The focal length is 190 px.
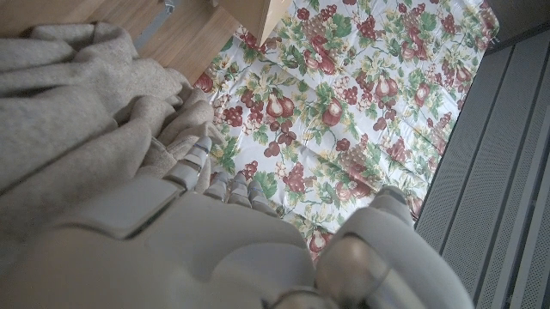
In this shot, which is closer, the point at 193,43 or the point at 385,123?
the point at 193,43

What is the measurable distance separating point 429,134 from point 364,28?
1.477 feet

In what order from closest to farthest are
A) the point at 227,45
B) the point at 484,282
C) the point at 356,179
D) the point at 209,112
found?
the point at 209,112
the point at 227,45
the point at 356,179
the point at 484,282

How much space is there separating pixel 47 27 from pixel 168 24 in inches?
6.31

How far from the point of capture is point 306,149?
626 mm

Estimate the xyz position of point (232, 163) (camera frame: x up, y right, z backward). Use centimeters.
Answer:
(-0.7, -12.2, -53.2)

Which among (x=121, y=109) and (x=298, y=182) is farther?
(x=298, y=182)

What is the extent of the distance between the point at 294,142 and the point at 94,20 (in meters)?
0.49

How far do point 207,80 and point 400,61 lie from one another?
0.70m

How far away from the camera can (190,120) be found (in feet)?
0.99

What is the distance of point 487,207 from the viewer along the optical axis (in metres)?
1.10

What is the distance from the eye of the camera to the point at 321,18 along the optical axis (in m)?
0.64

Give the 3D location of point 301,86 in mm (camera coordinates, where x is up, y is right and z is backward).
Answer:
(216, 78, -599)

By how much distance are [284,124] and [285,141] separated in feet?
0.16

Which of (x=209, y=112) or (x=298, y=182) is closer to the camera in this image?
(x=209, y=112)

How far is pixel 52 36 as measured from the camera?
0.15m

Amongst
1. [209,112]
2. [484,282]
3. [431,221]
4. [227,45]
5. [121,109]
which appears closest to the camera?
[121,109]

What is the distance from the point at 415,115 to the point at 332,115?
377 millimetres

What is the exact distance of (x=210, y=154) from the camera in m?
0.52

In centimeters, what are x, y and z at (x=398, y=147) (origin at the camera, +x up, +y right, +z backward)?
(4.7, 45.3, -70.9)

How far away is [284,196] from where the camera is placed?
57.1cm

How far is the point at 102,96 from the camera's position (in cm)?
17.5

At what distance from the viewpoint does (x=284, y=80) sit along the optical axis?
598mm
